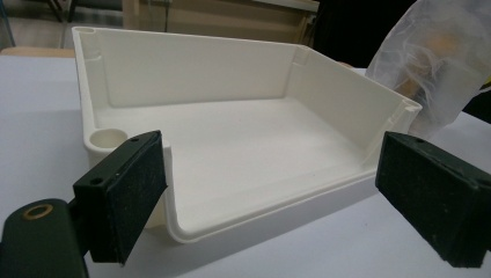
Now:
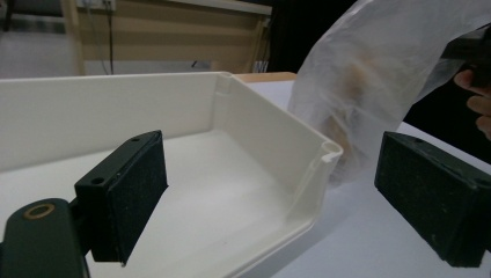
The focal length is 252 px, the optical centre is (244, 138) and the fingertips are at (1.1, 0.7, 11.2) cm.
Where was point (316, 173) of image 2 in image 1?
[397, 124]
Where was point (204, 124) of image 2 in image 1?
[278, 91]
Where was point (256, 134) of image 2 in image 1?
[330, 100]
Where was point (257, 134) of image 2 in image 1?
[331, 99]
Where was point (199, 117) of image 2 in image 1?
[274, 84]
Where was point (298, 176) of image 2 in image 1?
[371, 133]
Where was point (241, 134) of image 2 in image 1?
[313, 101]
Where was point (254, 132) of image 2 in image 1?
[328, 98]
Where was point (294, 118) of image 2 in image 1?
[372, 82]
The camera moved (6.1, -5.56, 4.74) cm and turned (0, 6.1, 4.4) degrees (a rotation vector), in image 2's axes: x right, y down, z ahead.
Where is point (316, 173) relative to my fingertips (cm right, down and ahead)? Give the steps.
Same point in image 1: (397, 124)
Lens distortion: small
Without the rotation = (397, 124) rotated by (0, -6.1, -4.4) degrees = (361, 115)
Shift in y = 115 − 173 = -58 px
Pixels from centre = 115 − 138 = -23 px
Depth = (focal length × move down − pixels from centre × move ahead) ÷ shift = (252 × (-5.56) − (-23) × 4.74) ÷ (-58) = (-1401.12 − (-109.02)) ÷ (-58) = -1292.1 ÷ (-58) = 22.3 cm
Right of the camera = (x − centre x) × depth ÷ focal length = (316 − 244) × 22.3 ÷ 252 = 6.4 cm
Down from the camera = (y − centre y) × depth ÷ focal length = (173 − 138) × 22.3 ÷ 252 = 3.1 cm
From the fingertips = (right, down, depth) − fingertips = (6.4, 3.1, 22.3) − (1.1, 0.7, 11.2) = (5.3, 2.4, 11.1) cm
Between the fingers? no
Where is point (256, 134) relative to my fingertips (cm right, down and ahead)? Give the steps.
Same point in image 1: (330, 100)
Lens distortion: small
Without the rotation = (330, 100) rotated by (0, -6.1, -4.4) degrees = (298, 96)
Shift in x = 298 − 256 = 42 px
Pixels from centre = 298 − 244 = 54 px
Depth = (focal length × move right − pixels from centre × move ahead) ÷ shift = (252 × 6.1 − 54 × 4.74) ÷ 42 = (1537.2 − 255.96) ÷ 42 = 1281.24 ÷ 42 = 30.5 cm
Right of the camera = (x − centre x) × depth ÷ focal length = (256 − 244) × 30.5 ÷ 252 = 1.5 cm
Down from the camera = (y − centre y) × depth ÷ focal length = (134 − 138) × 30.5 ÷ 252 = -0.5 cm
From the fingertips = (right, down, depth) − fingertips = (1.5, -0.5, 30.5) − (1.1, 0.7, 11.2) = (0.4, -1.2, 19.3) cm
Between the fingers? no
